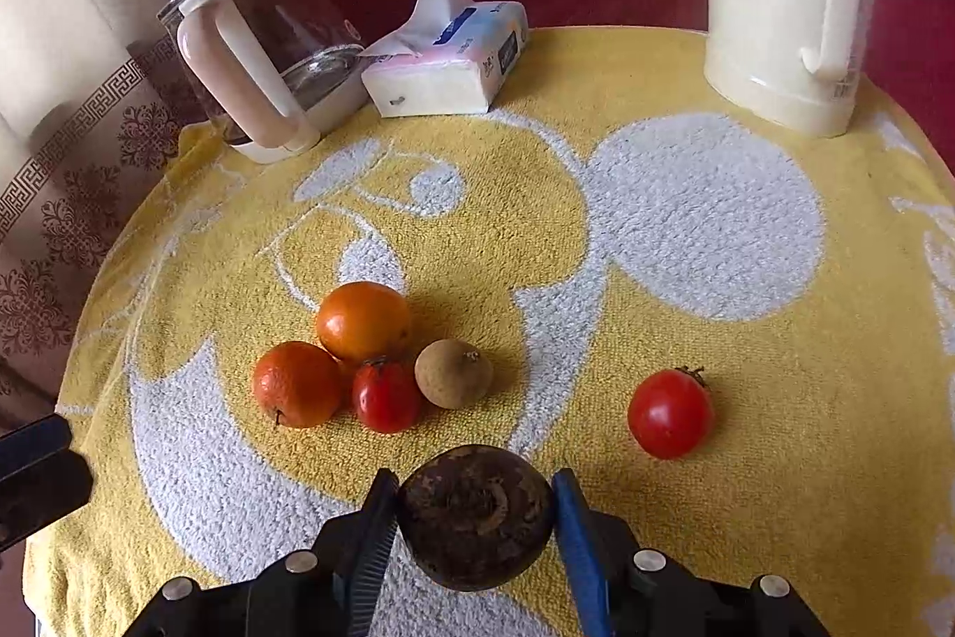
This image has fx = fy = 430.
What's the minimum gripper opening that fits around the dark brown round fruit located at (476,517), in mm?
42mm.
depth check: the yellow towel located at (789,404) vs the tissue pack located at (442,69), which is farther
The tissue pack.
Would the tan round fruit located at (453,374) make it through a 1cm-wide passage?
No.
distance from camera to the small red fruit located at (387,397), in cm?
16.0cm.
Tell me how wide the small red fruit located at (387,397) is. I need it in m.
0.027m.
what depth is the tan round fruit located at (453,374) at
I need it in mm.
157mm.
